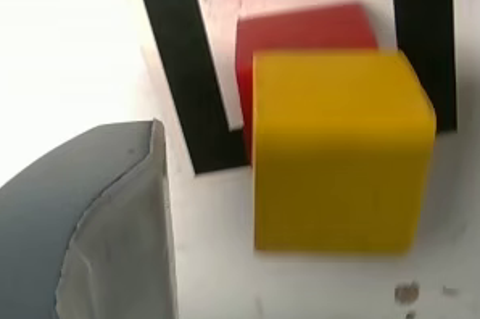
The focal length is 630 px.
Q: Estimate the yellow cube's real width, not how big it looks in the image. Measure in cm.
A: Width-wise, the yellow cube comes in at 4.0 centimeters.
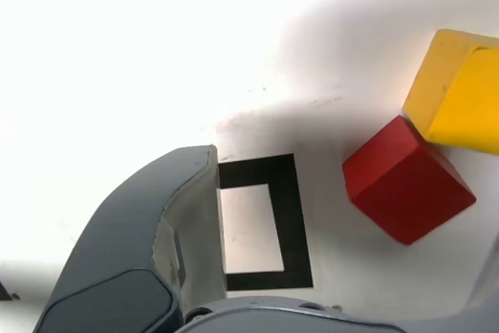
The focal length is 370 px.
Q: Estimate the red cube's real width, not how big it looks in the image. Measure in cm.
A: Width-wise, the red cube comes in at 5.4 centimeters.
